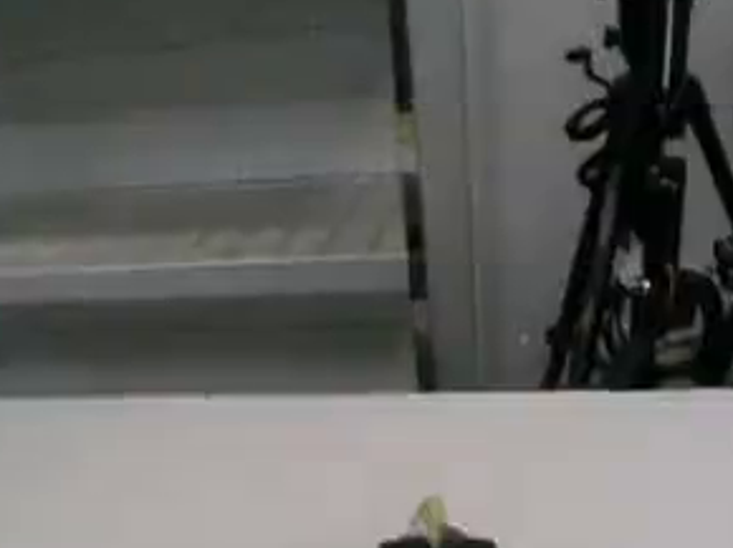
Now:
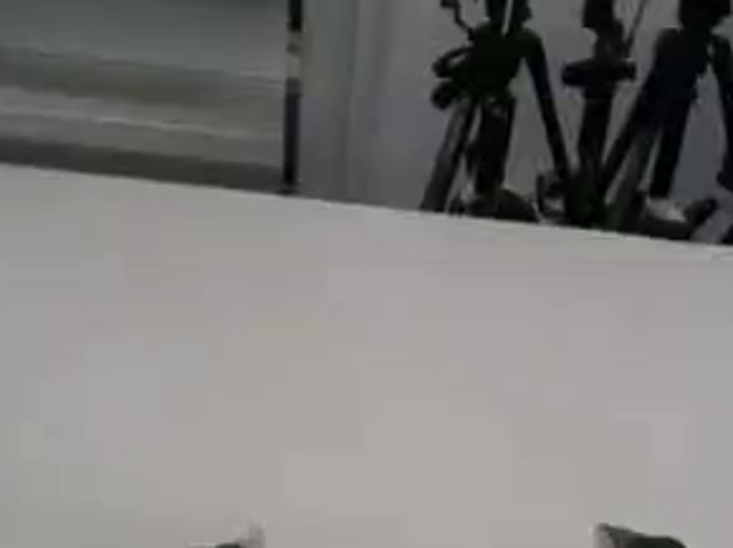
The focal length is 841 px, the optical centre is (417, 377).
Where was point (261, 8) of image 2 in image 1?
[365, 96]
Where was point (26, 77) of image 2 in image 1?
[119, 219]
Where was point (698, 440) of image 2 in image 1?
out of view
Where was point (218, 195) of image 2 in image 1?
[350, 404]
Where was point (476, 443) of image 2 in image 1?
out of view
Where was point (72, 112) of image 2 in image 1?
[167, 258]
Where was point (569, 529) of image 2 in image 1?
out of view
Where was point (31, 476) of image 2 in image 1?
out of view
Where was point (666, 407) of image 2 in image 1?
out of view
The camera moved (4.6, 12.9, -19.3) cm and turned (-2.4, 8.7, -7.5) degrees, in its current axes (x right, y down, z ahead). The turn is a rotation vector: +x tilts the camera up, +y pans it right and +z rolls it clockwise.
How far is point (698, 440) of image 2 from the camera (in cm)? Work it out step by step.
Same point in image 1: out of view, so can't triangulate
Depth ~ 40.0 cm
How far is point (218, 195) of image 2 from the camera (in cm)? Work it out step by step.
Same point in image 1: (350, 404)
Lens distortion: small
Without the rotation = (350, 404) rotated by (2.4, -8.7, 7.5) degrees = (219, 351)
Shift in y = 351 - 195 = 156 px
Pixels from centre = 351 - 377 = -26 px
Depth = (focal length * move down - pixels from centre * move ahead) / shift = (841 * 12.9 - (-26) * (-19.3)) / 156 = (10848.9 - 501.8) / 156 = 10347.1 / 156 = 66.3 cm
